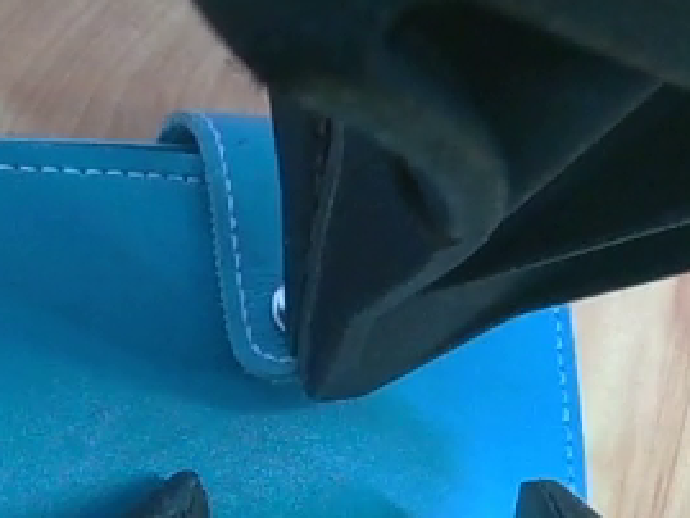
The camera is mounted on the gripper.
What's the distance between the point at (334, 509) and the point at (622, 460)?
[A] 2.1 inches
[B] 1.5 inches
[C] 3.0 inches
[C] 3.0 inches

what's the real distance the point at (180, 50) to the point at (275, 1)
[A] 3.7 inches
[B] 10.3 inches
[C] 17.1 inches
[D] 6.1 inches
[D] 6.1 inches

closer to camera: the point at (545, 455) or the point at (275, 1)?
[A] the point at (545, 455)
[B] the point at (275, 1)
[B] the point at (275, 1)

How far is the point at (622, 460) from me, looking through this camera?
[A] 8.4 inches
[B] 29.3 inches
[C] 15.7 inches
[D] 4.5 inches
[A] 8.4 inches

What's the depth to the point at (191, 301)?
[A] 6.1 inches
[B] 10.7 inches
[A] 6.1 inches

Depth to the point at (168, 162), please.
[A] 1.6 inches
[B] 6.2 inches
[C] 12.2 inches
[D] 3.2 inches
[B] 6.2 inches

Tell which is farther away: the point at (334, 509) or the point at (180, 50).
[A] the point at (180, 50)
[B] the point at (334, 509)
[A] the point at (180, 50)

